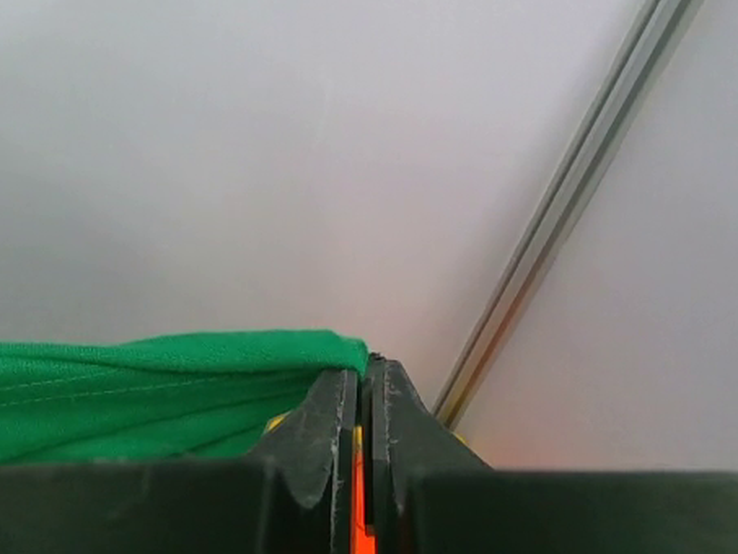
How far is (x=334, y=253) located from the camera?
0.669 meters

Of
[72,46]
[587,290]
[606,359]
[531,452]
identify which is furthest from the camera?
[531,452]

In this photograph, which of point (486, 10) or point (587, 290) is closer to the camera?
point (486, 10)

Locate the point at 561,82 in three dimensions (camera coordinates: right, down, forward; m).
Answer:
(0.171, -0.173, 0.568)

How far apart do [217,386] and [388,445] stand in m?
0.075

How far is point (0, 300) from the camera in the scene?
659mm

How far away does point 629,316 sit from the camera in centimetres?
53.7

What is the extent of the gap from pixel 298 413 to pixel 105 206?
1.821ft

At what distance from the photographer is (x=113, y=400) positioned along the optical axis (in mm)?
155

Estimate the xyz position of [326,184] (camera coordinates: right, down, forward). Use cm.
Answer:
(-4.0, -8.7, 61.3)

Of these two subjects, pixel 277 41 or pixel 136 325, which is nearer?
pixel 277 41

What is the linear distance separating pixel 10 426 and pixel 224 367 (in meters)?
0.057

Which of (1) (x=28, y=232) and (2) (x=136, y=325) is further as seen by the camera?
(2) (x=136, y=325)

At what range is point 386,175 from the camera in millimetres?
614

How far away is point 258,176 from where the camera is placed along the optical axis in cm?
59.8

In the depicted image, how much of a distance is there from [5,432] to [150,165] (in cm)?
45.6

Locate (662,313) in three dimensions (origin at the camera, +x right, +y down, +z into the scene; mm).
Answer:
(234, 29, 502)

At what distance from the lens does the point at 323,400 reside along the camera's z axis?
0.111m

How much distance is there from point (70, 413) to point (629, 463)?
47.2cm

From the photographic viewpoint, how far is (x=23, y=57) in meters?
0.505

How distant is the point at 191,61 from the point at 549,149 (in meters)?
0.334

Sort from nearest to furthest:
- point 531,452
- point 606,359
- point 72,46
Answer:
point 72,46
point 606,359
point 531,452

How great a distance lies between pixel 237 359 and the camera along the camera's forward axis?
148 millimetres
